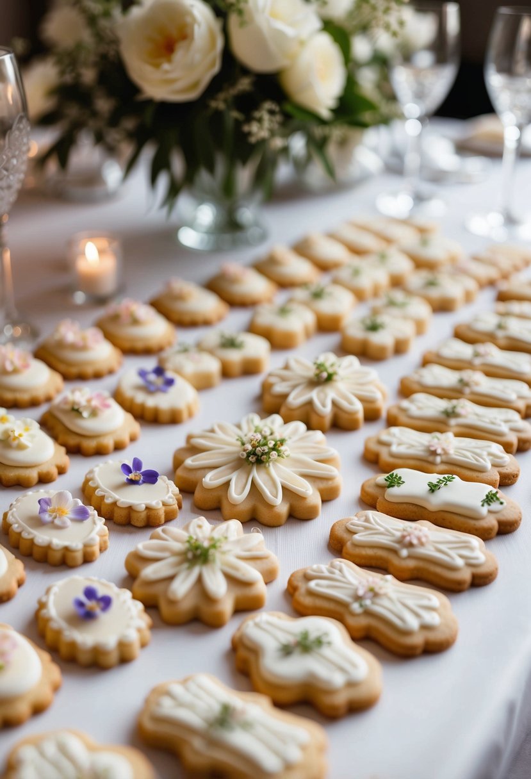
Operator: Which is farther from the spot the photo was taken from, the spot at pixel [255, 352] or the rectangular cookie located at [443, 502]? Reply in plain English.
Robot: Between the rectangular cookie located at [443, 502] and the spot at pixel [255, 352], the one that lies farther from the camera is the spot at pixel [255, 352].
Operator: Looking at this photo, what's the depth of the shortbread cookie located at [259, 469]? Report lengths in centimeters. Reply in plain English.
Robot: Along the camera's viewing axis, the shortbread cookie located at [259, 469] is 61.7 centimeters out.
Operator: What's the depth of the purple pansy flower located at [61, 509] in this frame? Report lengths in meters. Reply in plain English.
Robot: Along the camera's viewing axis, the purple pansy flower located at [61, 509] is 0.585 meters out.
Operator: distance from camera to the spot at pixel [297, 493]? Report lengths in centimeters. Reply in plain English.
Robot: The spot at pixel [297, 493] is at a depth of 60.3 centimeters.
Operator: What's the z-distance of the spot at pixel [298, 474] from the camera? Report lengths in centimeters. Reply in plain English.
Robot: From the lens, the spot at pixel [298, 474] is about 61.9 centimeters away.
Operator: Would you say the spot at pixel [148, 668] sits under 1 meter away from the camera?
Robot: Yes.
